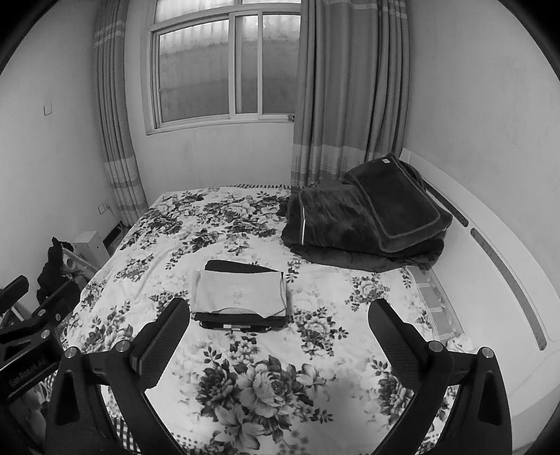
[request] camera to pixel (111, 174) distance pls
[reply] Approx. 155.8 cm
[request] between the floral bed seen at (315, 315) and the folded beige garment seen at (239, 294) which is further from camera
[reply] The floral bed
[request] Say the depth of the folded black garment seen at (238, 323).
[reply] Approx. 64.9 cm
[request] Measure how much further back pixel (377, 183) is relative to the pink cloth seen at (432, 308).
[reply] Approx. 29.2 cm
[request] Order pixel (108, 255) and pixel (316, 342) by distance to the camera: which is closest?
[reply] Pixel (316, 342)
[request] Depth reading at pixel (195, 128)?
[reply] Approx. 150.4 cm
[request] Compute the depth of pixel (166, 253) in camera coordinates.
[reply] Approx. 97.6 cm
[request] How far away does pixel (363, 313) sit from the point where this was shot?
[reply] Approx. 74.7 cm
